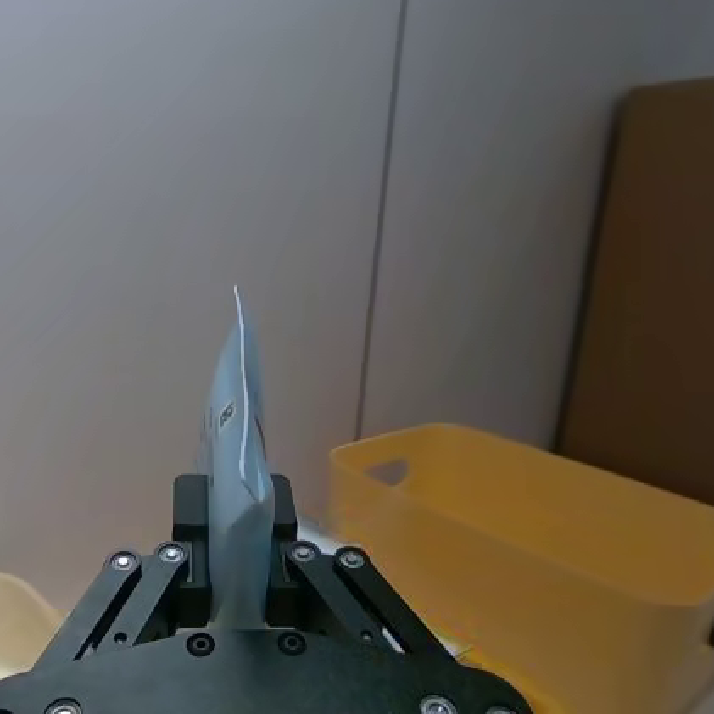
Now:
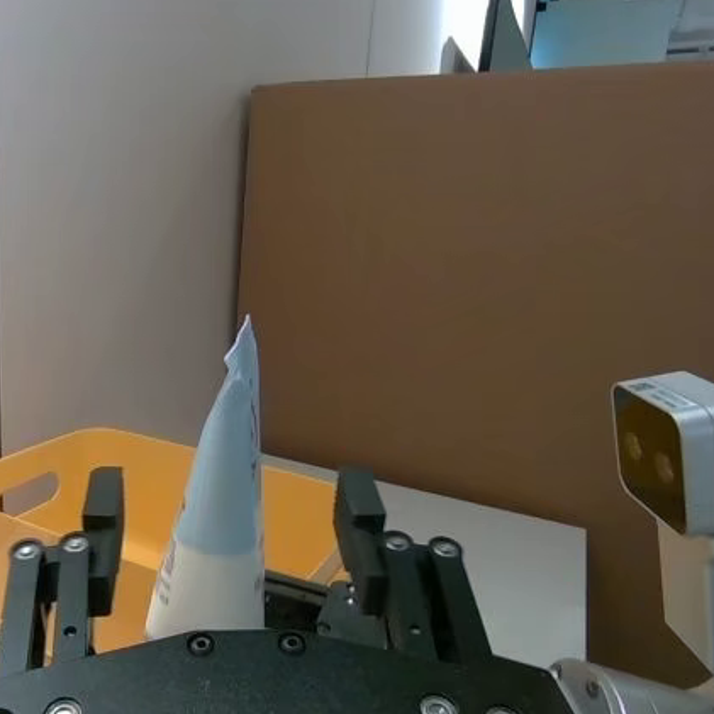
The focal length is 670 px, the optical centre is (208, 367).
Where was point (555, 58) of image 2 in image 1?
out of view
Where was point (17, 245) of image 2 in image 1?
[395, 248]
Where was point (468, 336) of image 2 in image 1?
out of view
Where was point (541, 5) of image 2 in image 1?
out of view
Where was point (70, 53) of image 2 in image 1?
[458, 71]
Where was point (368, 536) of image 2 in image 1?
on the gripper
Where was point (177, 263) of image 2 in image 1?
[528, 272]
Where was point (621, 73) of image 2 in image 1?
out of view
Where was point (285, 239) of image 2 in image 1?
[651, 251]
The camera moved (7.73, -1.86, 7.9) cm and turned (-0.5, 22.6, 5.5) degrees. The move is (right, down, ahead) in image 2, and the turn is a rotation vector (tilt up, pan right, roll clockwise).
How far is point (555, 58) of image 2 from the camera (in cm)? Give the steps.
Match in image 1: out of view, so can't triangulate
Depth ≈ 326.4 cm
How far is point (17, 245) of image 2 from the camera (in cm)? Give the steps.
Match in image 1: (395, 248)
Lens distortion: small
Corrected for the turn = (395, 248) rotated by (0.5, -22.6, -5.5) degrees = (114, 241)
Parallax in x = 114 − 17 = 97 px
Pixels from centre = 114 − 208 = -94 px
Depth = (focal length × move right − pixels from centre × move ahead) ÷ parallax = (670 × 7.73 − (-94) × 7.9) ÷ 97 = (5179.1 − (-742.6)) ÷ 97 = 5921.7 ÷ 97 = 61.0 cm
